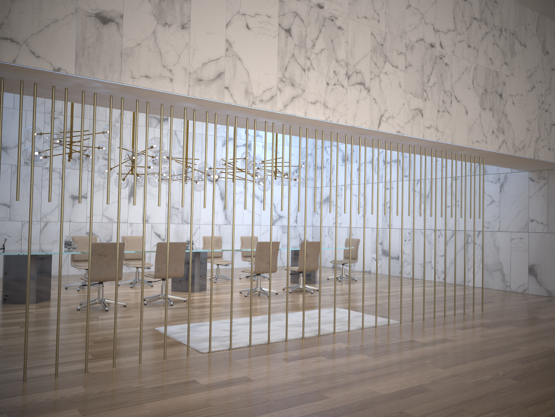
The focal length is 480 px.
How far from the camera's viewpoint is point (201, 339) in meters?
5.38

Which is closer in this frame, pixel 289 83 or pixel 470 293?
pixel 289 83

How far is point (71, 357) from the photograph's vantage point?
4.62 metres

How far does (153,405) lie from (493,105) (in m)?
6.49

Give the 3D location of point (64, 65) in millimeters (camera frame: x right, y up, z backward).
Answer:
(-1712, 1145, -3869)

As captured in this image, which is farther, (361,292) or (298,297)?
(361,292)

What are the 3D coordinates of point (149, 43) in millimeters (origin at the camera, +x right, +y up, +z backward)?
(-1140, 1463, -4275)

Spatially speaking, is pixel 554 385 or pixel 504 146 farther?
pixel 504 146

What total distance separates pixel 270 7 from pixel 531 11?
545cm

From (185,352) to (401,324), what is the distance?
3043 millimetres

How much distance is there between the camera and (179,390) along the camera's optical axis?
378 centimetres

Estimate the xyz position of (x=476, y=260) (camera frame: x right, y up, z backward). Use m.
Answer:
(4.46, -1.17, -10.76)

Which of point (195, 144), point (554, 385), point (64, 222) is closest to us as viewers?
point (554, 385)

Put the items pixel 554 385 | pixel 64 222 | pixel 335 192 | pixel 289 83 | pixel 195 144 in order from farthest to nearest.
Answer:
pixel 335 192
pixel 195 144
pixel 64 222
pixel 289 83
pixel 554 385

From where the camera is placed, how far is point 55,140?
289 inches

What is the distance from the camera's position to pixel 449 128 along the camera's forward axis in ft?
22.1

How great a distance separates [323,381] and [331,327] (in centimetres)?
206

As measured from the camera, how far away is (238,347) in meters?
5.10

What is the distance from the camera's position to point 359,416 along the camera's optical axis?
132 inches

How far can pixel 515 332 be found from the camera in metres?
6.17

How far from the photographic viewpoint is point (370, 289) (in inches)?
391

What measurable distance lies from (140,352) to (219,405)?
1.31 meters

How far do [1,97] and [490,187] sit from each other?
31.6ft
